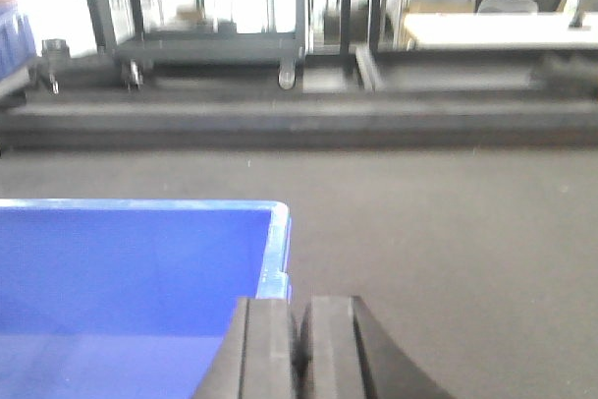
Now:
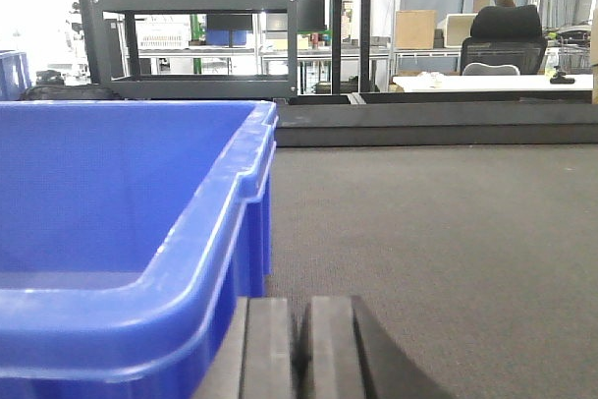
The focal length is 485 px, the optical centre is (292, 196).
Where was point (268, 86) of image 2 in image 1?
[276, 47]
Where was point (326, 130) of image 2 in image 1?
[334, 132]
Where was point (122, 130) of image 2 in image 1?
[152, 229]
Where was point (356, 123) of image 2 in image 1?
[364, 126]
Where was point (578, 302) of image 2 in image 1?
[548, 378]
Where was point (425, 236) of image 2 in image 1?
[422, 285]
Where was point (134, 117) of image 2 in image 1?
[162, 220]
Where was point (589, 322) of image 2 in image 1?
out of view
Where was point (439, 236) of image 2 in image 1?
[434, 285]
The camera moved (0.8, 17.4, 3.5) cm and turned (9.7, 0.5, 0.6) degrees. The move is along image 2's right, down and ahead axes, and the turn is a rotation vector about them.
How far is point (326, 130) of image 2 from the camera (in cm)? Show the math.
In image 1: (334, 132)
Lens distortion: small
Without the rotation = (334, 132) rotated by (-9.7, -0.5, -0.6) degrees = (329, 214)
Shift in y = 214 - 130 = 84 px
Pixels from centre = 214 - 196 = 18 px
Depth = (focal length * move down - pixels from centre * move ahead) / shift = (485 * 17.4 - 18 * 3.5) / 84 = (8439 - 63) / 84 = 8376 / 84 = 99.7 cm
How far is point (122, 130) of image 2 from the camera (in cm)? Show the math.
In image 1: (152, 229)
Lens distortion: small
Without the rotation = (152, 229) rotated by (-9.7, -0.5, -0.6) degrees = (144, 315)
Shift in y = 315 - 130 = 185 px
Pixels from centre = 315 - 196 = 119 px
Depth = (focal length * move down - pixels from centre * move ahead) / shift = (485 * 17.4 - 119 * 3.5) / 185 = (8439 - 416.5) / 185 = 8022.5 / 185 = 43.4 cm
